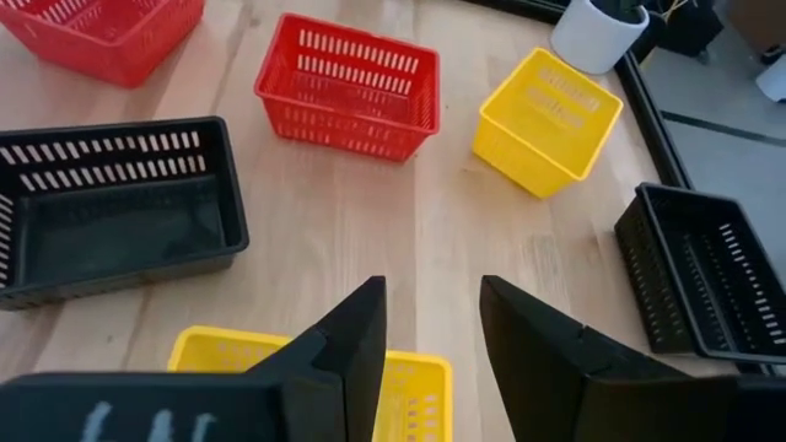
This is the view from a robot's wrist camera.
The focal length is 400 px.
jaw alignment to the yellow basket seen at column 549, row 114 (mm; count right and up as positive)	+168, +14
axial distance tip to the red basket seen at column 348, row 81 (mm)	334
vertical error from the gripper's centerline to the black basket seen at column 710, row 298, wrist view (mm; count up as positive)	-139
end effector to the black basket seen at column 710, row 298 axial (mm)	227
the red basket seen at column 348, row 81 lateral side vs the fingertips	left
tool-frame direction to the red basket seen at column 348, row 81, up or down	up
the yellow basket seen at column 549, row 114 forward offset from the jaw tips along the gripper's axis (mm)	377
